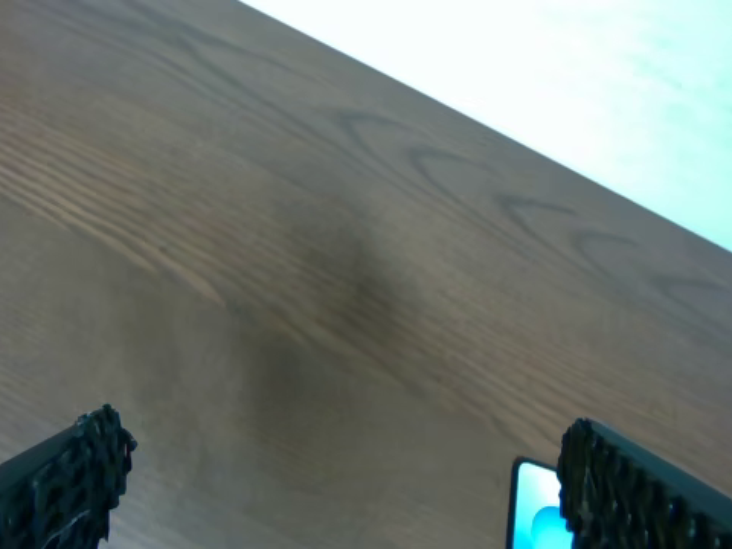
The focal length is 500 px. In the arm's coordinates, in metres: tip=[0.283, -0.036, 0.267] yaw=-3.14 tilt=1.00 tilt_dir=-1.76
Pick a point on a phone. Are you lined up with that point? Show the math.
Phone: pixel (539, 526)
Going straight down, the gripper lands at: (218, 524)
Error right in the picture ≈ 0.243 m
Error up in the picture ≈ 0.003 m
Picture right, in the arm's axes = (cos(yaw), sin(yaw)) = (cos(-3.14), sin(-3.14)) = (-1.000, -0.002)
Picture up, in the arm's axes = (-sin(yaw), cos(yaw)) = (0.002, -1.000)
Move = error right × picture right + error up × picture up = 0.243 × (-1.000, -0.002) + 0.003 × (0.002, -1.000) = (-0.243, -0.003) m
Goal = tip + move = (0.283, -0.036) + (-0.243, -0.003) = (0.040, -0.039) m
Distance to move = √((-0.243)² + (-0.003)²) = 0.243 m
Lined up (within 0.02 m)? 0.243 ≥ 0.02, so no
